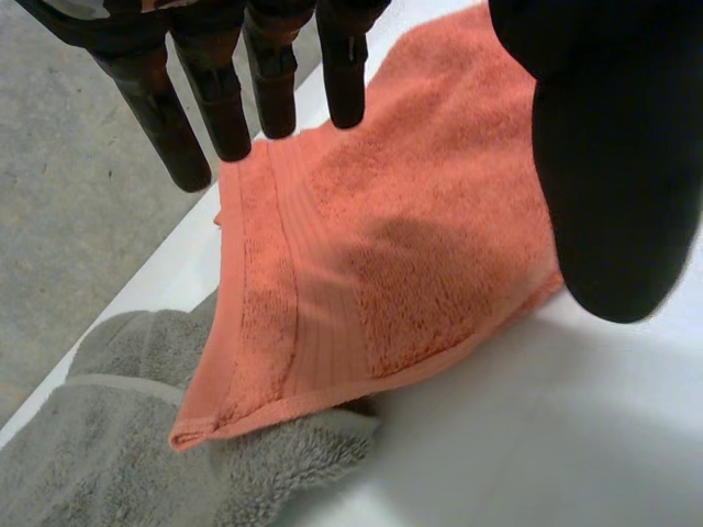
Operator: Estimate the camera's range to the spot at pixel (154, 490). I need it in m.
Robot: I'd estimate 0.18 m.
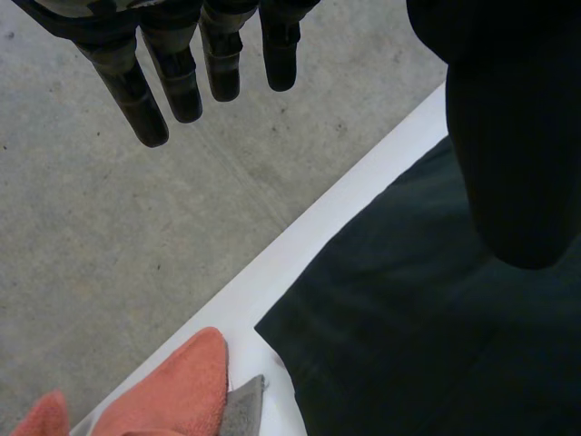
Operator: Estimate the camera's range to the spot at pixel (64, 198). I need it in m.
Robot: I'd estimate 0.54 m.
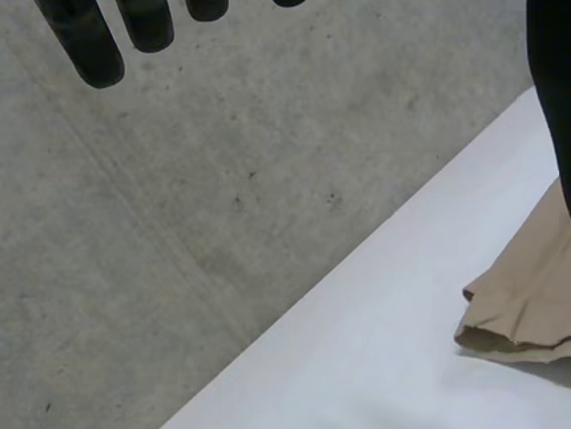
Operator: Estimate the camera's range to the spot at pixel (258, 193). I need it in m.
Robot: I'd estimate 0.69 m.
